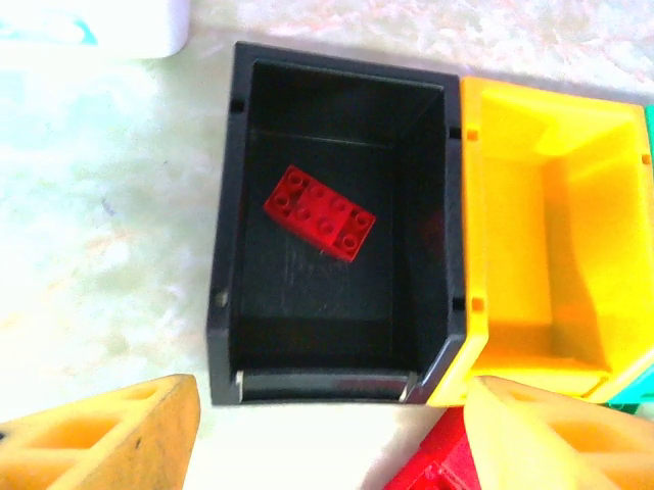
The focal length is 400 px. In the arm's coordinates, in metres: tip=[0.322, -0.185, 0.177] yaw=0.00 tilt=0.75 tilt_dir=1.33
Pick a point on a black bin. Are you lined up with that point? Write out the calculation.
Black bin: pixel (308, 326)
Going straight down, the gripper lands at: (276, 345)
Gap right in the image: about 0.019 m
Gap up in the image: about 0.012 m
Image right, in the arm's axes = (cos(yaw), sin(yaw)) = (cos(0.00), sin(0.00)) = (1.000, 0.000)
Image up, in the arm's axes = (-sin(yaw), cos(yaw)) = (0.000, 1.000)
Move = gap right * image right + gap up * image up = 0.019 * (1.000, 0.000) + 0.012 * (0.000, 1.000) = (0.019, 0.012) m
Target = tip + move = (0.322, -0.185) + (0.019, 0.012) = (0.341, -0.173) m
Distance to move = sqrt(0.019^2 + 0.012^2) = 0.022 m
Lined up (within 0.02 m)? 0.022 >= 0.02, so no
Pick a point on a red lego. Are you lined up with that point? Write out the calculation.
Red lego: pixel (305, 206)
Going straight down, the gripper lands at: (276, 345)
Gap right in the image: about 0.013 m
Gap up in the image: about 0.083 m
Image right, in the arm's axes = (cos(yaw), sin(yaw)) = (cos(0.00), sin(0.00)) = (1.000, 0.000)
Image up, in the arm's axes = (-sin(yaw), cos(yaw)) = (0.000, 1.000)
Move = gap right * image right + gap up * image up = 0.013 * (1.000, 0.000) + 0.083 * (0.000, 1.000) = (0.013, 0.083) m
Target = tip + move = (0.322, -0.185) + (0.013, 0.083) = (0.335, -0.102) m
Distance to move = sqrt(0.013^2 + 0.083^2) = 0.084 m
Lined up (within 0.02 m)? 0.084 >= 0.02, so no
